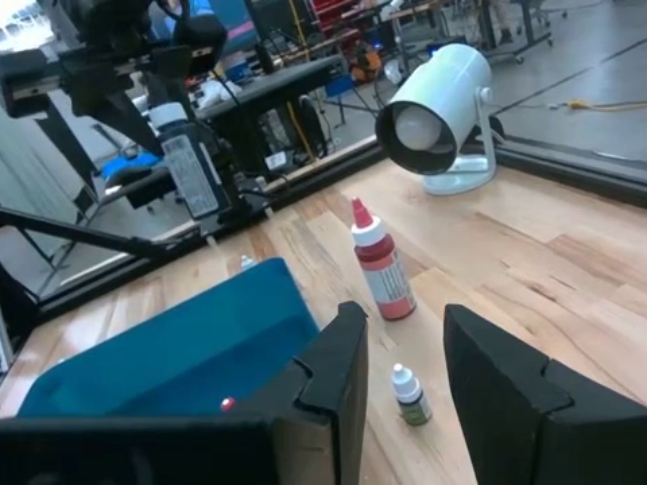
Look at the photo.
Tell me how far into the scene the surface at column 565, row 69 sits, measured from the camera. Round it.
around 341 centimeters
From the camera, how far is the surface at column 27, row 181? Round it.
around 432 centimeters
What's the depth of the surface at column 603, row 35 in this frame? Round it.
around 367 centimeters
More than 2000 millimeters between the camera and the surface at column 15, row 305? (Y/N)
N
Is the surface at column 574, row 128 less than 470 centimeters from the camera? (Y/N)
Y
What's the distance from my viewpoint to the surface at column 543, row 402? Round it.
around 6 centimeters
